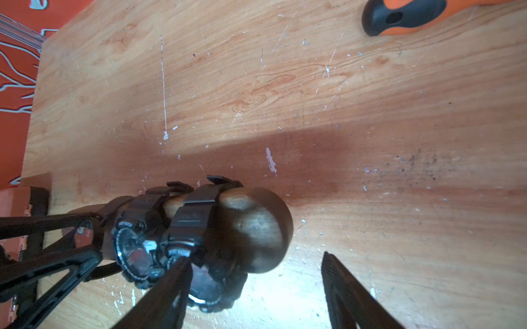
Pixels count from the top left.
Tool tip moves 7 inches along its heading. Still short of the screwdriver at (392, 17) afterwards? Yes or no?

no

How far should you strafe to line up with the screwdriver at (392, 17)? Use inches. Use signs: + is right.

+4

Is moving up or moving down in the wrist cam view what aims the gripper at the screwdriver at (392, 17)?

up

